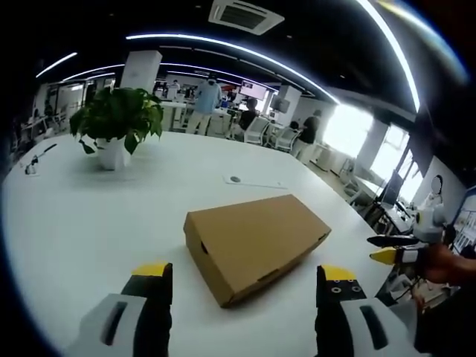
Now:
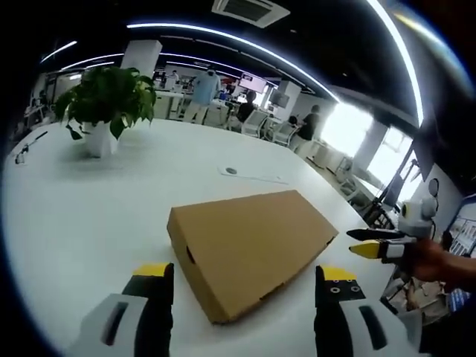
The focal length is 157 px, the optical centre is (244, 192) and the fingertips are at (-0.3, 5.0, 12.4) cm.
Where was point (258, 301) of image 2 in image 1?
[257, 282]
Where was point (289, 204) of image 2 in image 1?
[286, 206]
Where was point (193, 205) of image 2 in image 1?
[206, 210]
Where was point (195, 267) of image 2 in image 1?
[208, 257]
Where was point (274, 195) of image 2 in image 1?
[273, 200]
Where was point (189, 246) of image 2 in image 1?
[203, 241]
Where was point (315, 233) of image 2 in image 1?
[308, 230]
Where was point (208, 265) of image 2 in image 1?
[218, 254]
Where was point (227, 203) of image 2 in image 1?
[234, 207]
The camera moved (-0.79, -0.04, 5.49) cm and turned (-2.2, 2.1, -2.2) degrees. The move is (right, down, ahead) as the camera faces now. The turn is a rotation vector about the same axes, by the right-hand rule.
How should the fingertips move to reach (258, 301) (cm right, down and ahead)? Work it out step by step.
Same point in image 1: (257, 282)
Lens distortion: too large to triangulate
Depth ≈ 13.8 cm
Right of the camera ≈ 1.5 cm
Down from the camera ≈ 11.7 cm
Offset = (right, down, depth) − fingertips = (1.5, 11.7, 13.8) − (-0.3, 5.0, 12.4) = (1.8, 6.7, 1.4) cm
Between the fingers? no
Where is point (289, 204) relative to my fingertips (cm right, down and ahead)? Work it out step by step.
Same point in image 1: (286, 206)
Lens distortion: small
Corrected for the turn = (286, 206) rotated by (2.2, -2.1, 2.2) degrees = (279, 201)
Parallax in x = 279 − 289 = -10 px
Pixels from centre = 279 − 244 = 35 px
Depth = (focal length × move right − pixels from centre × move ahead) ÷ parallax = (157 × (-0.79) − 35 × 5.49) ÷ (-10) = (-124.03 − 192.15) ÷ (-10) = -316.18 ÷ (-10) = 31.6 cm
Right of the camera ≈ 9.3 cm
Down from the camera ≈ 2.5 cm
Offset = (right, down, depth) − fingertips = (9.3, 2.5, 31.6) − (-0.3, 5.0, 12.4) = (9.6, -2.5, 19.2) cm
Between the fingers? no
